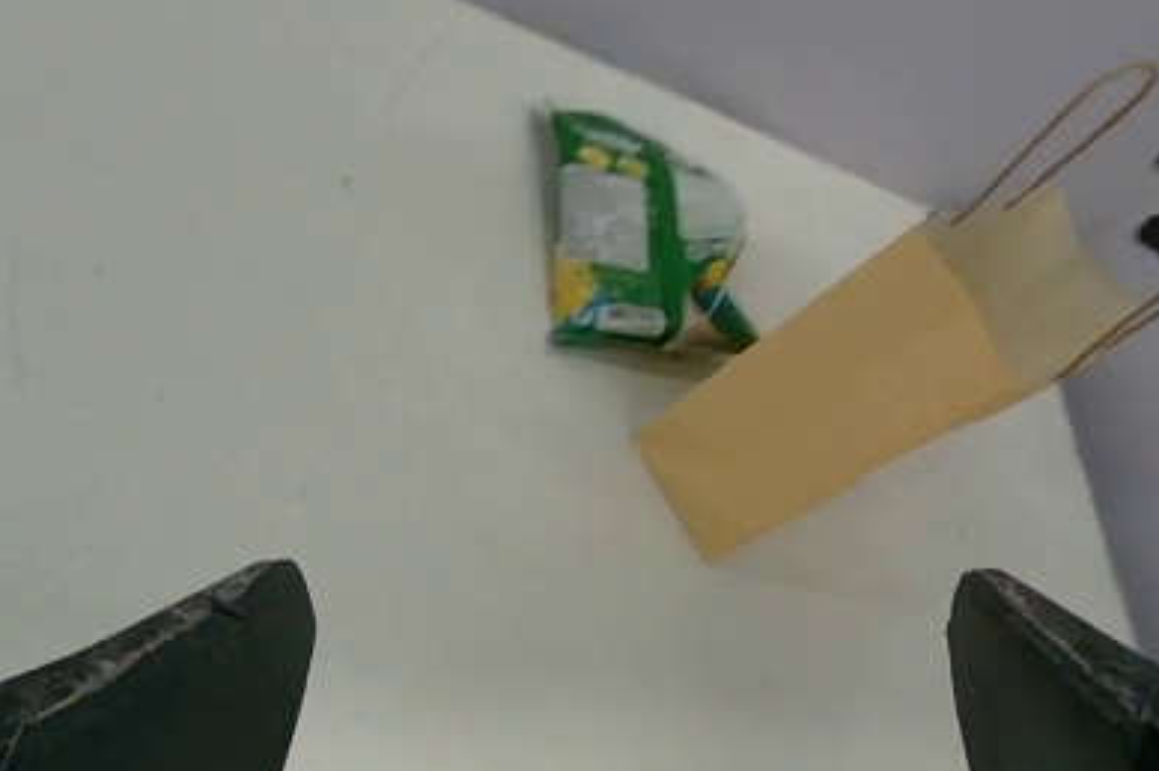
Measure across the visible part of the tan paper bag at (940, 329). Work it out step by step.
True span ~ 8.5 cm
Endpoints: (880, 250), (1001, 408)
Span in pixels = sqrt((1001 - 880)**2 + (408 - 250)**2) = 199 px
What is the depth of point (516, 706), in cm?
52.1
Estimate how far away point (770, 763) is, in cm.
59.2
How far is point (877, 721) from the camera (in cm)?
64.9
